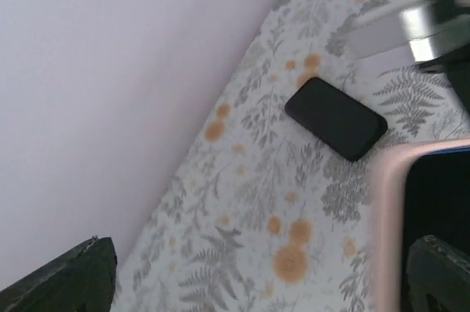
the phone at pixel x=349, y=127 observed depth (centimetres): 49.4
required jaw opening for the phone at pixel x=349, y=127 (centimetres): 7.5
